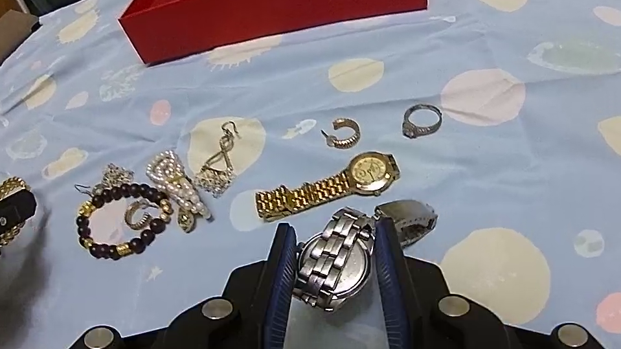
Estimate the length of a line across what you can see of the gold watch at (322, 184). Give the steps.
Real size ≈ 7.0 cm
Opposite edges: (255, 201), (398, 167)
Size in pixels = √((398 − 255)² + (201 − 167)²) = 147 px
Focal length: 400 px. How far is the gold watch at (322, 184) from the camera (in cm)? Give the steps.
Distance from the camera = focal length × real size ÷ size in pixels = 400 × 7.0 ÷ 147 = 19.0 cm
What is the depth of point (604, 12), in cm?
23.4
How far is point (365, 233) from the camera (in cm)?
13.0
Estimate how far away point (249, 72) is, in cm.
26.9
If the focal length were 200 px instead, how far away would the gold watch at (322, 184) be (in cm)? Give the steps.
Distance from the camera = focal length × real size ÷ size in pixels = 200 × 7.0 ÷ 147 = 9.5 cm
